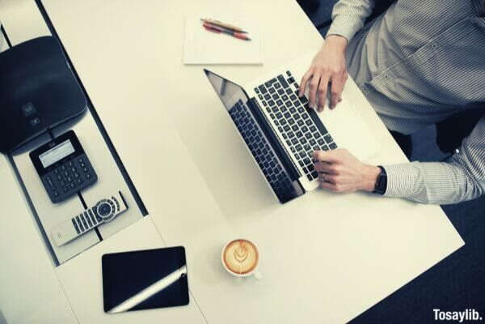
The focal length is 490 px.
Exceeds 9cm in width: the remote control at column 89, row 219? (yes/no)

no

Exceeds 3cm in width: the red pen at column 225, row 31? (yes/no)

no

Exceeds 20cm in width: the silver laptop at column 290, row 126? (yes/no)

yes

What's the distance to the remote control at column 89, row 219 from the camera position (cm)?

126.4cm

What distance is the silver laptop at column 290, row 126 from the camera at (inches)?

49.8in

